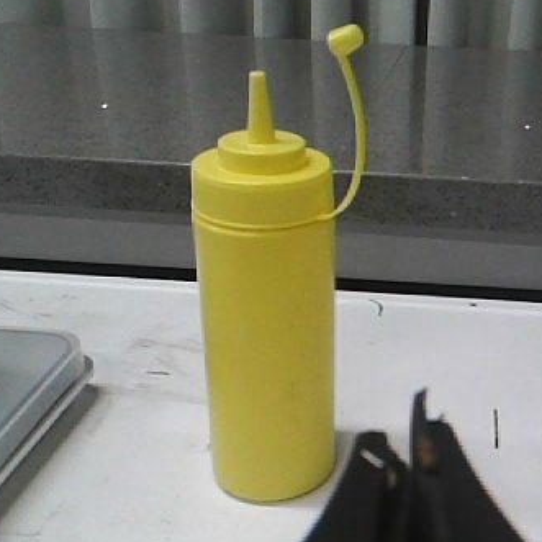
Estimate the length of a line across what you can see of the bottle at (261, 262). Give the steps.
Physical span ~ 6.0 cm
Opposite edges: (197, 262), (334, 262)
Span in pixels = 334 - 197 = 137 px
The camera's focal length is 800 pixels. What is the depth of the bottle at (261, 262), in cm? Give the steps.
Depth = focal length * physical span / span in pixels = 800 * 6.0 / 137 = 35.0 cm
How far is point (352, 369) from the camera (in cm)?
51.3
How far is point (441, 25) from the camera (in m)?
1.14
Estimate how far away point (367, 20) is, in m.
1.18
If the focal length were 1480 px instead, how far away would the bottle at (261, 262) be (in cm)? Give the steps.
Depth = focal length * physical span / span in pixels = 1480 * 6.0 / 137 = 64.8 cm
